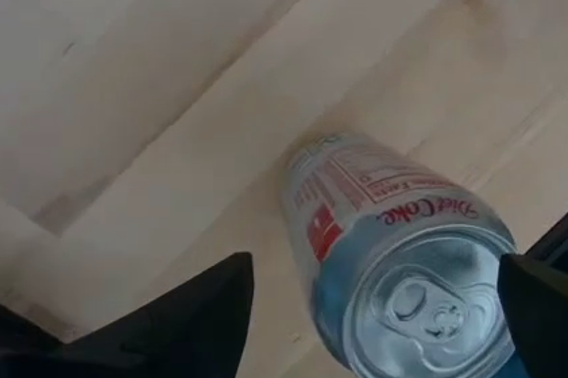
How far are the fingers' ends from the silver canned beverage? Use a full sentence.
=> The silver canned beverage lies roughly 0.9 centimetres from the fingertips.
